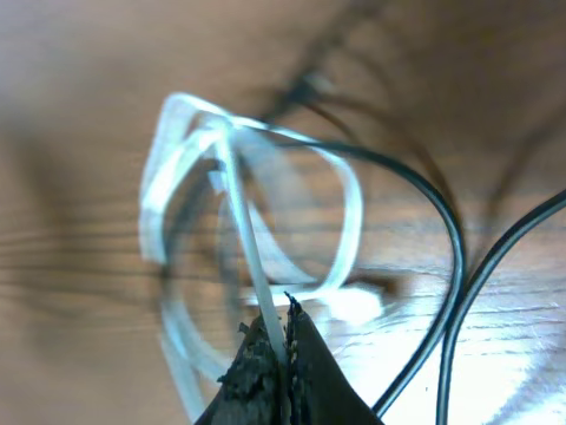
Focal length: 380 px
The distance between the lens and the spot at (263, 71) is 18.3 centimeters.
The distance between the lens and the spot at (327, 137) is 17.3 centimeters.
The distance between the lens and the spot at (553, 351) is 14.3 centimeters.
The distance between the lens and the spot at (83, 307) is 25.9 centimeters.
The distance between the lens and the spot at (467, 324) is 15.5 centimeters.
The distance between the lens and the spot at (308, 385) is 6.5 centimeters.
